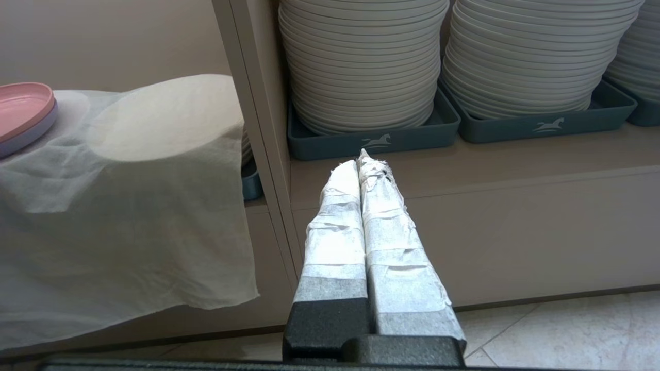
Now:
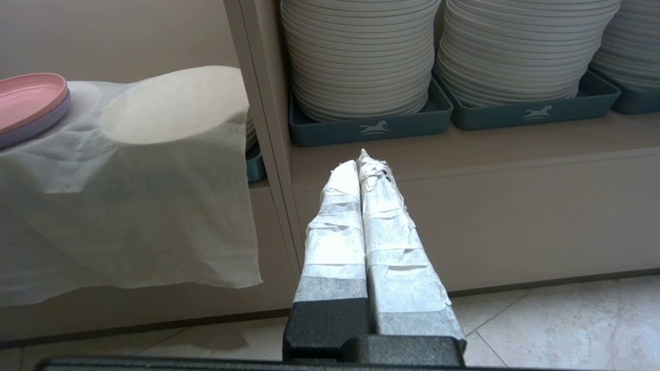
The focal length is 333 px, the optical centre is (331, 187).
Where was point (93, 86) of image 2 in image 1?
[82, 96]
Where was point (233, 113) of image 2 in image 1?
[228, 127]
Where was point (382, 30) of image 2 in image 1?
[386, 40]
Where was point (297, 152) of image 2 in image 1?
[296, 167]
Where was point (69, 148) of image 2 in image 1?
[55, 164]
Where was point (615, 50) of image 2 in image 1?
[632, 60]
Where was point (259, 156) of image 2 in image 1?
[255, 174]
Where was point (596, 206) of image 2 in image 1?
[609, 222]
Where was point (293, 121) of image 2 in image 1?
[292, 135]
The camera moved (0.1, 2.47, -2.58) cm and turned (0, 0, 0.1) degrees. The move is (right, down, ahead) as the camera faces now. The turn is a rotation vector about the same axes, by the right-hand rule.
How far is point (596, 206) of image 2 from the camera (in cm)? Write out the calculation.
Match in image 1: (609, 222)
Lens distortion: small
Without the rotation = (609, 222) rotated by (0, 0, -0.1) degrees = (609, 222)
Parallax in y = 222 - 206 = 16 px
Pixels from centre = 222 - 187 = 35 px
Depth = (focal length * move down - pixels from centre * move ahead) / parallax = (333 * 2.47 - 35 * (-2.58)) / 16 = (822.51 - (-90.3)) / 16 = 912.81 / 16 = 57.1 cm
